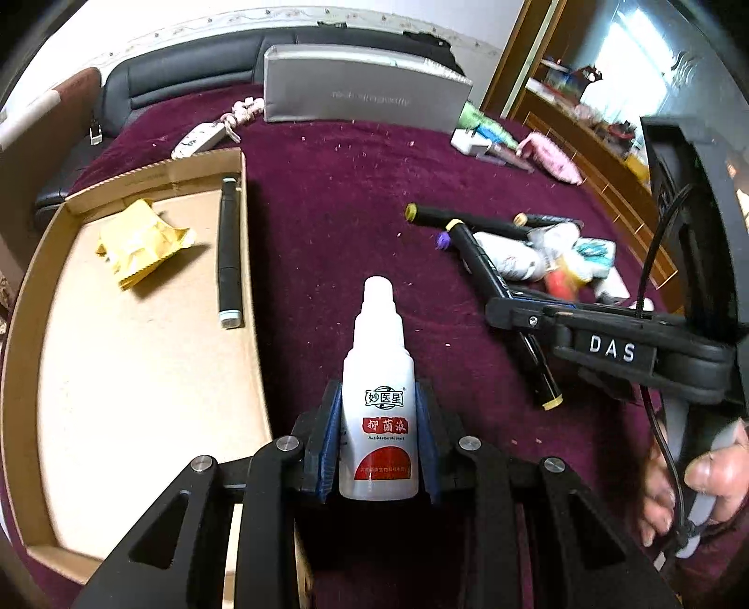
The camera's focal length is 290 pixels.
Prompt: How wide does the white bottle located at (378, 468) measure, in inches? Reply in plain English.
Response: To fit around the white bottle located at (378, 468), the fingers should spread 1.1 inches.

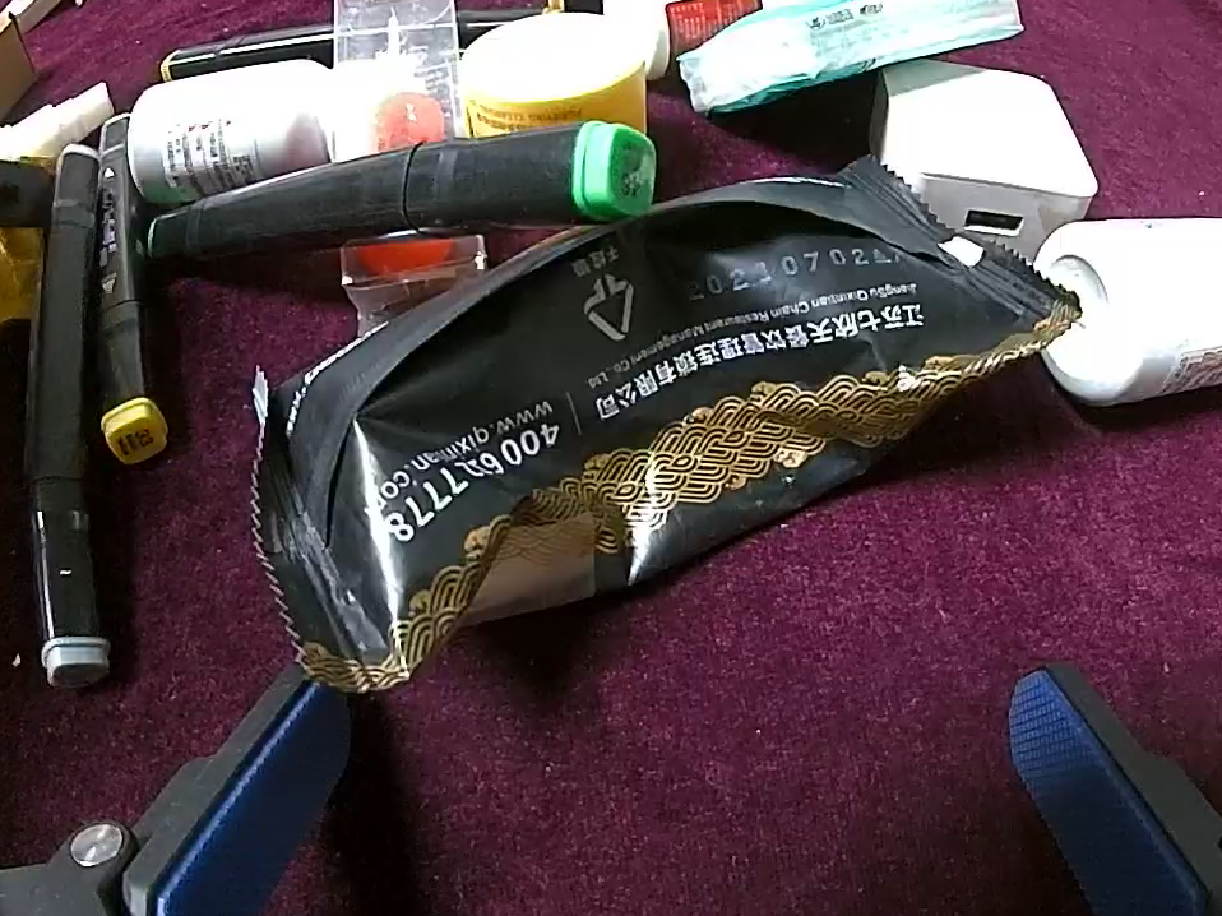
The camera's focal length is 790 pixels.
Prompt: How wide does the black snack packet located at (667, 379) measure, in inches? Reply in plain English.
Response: To fit around the black snack packet located at (667, 379), the fingers should spread 1.9 inches.

